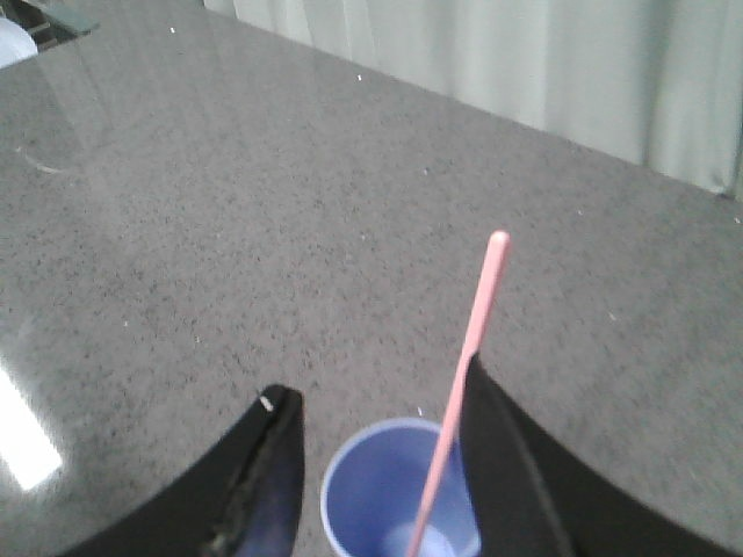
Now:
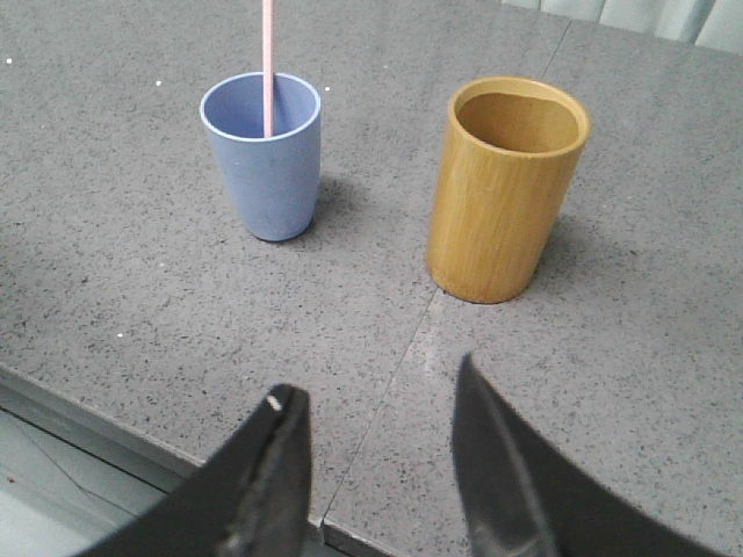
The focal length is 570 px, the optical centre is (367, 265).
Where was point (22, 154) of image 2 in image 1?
[167, 376]
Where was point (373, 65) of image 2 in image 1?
[594, 310]
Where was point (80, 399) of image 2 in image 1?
out of view
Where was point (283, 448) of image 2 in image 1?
on the gripper
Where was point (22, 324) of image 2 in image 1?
out of view
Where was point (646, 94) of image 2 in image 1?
out of view
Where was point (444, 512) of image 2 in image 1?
out of view
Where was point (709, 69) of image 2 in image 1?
out of view
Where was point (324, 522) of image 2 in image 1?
out of view
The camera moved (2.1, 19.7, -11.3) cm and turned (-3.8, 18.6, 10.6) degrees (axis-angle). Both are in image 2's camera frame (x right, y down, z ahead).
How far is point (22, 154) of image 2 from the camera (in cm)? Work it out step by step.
In image 1: (167, 376)
Lens distortion: small
Corrected for the turn = (167, 376) rotated by (3.8, -18.6, -10.6) degrees = (-44, 414)
Shift in y = 414 - 154 = 260 px
Pixels from centre = 414 - 265 = 149 px
Depth = (focal length * move down - pixels from centre * move ahead) / shift = (570 * 19.7 - 149 * (-11.3)) / 260 = (11229 - (-1683.7)) / 260 = 12912.7 / 260 = 49.7 cm
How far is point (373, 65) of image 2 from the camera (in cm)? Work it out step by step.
In image 1: (594, 310)
Lens distortion: small
Corrected for the turn = (594, 310) rotated by (3.8, -18.6, -10.6) degrees = (399, 247)
Shift in y = 247 - 65 = 182 px
Pixels from centre = 247 - 265 = -18 px
Depth = (focal length * move down - pixels from centre * move ahead) / shift = (570 * 19.7 - (-18) * (-11.3)) / 182 = (11229 - 203.4) / 182 = 11025.6 / 182 = 60.6 cm
